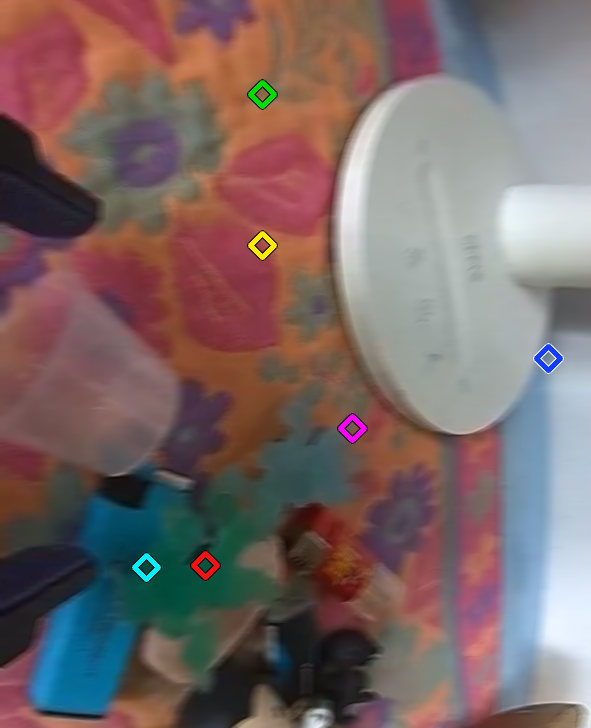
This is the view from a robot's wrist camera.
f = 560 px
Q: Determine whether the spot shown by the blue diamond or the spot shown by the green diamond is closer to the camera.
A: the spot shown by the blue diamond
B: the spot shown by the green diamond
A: B
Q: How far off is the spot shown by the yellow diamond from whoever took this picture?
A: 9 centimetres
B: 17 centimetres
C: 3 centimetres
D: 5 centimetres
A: B
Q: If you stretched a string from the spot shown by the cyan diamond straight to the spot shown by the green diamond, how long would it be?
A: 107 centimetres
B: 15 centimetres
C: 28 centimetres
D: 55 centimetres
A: B
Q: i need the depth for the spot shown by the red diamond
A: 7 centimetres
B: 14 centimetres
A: B
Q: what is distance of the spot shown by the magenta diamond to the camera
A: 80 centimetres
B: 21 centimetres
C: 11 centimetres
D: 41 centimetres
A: B
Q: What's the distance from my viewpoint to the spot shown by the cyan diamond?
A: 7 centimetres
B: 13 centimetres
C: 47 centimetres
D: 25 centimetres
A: B
